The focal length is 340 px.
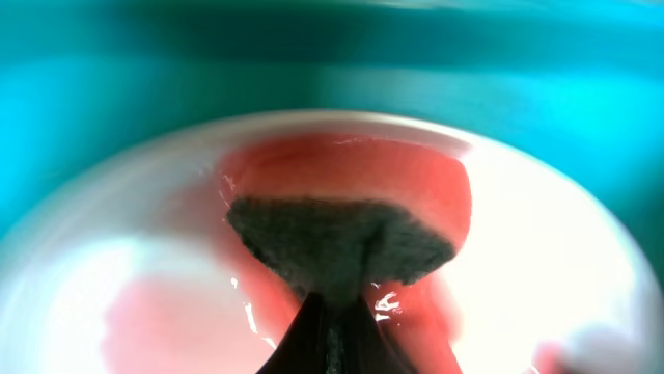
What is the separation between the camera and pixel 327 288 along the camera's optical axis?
0.297 ft

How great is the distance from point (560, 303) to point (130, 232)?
13.7 cm

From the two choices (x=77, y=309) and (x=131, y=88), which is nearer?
(x=131, y=88)

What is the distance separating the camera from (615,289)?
4.35 inches

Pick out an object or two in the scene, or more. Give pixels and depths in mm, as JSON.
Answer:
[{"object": "large teal-blue plastic tray", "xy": [519, 83], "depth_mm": 87}, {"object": "round plastic light-blue-rimmed plate", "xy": [126, 271], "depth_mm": 101}]

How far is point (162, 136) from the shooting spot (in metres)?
0.088

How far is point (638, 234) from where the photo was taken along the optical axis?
10.5 cm

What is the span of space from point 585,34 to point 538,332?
0.093 metres

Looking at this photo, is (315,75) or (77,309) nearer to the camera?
(315,75)

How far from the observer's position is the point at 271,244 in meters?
0.095

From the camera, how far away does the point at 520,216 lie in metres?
0.099

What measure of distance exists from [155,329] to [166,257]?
0.089 ft

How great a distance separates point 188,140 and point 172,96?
0.039 ft

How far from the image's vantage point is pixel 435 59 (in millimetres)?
82

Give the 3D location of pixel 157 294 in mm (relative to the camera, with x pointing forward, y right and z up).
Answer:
(104, -55, -33)

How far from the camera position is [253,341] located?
0.110 metres

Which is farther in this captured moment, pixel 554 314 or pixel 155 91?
pixel 554 314

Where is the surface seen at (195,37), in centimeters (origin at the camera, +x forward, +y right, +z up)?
(7.7, -3.1, 3.4)
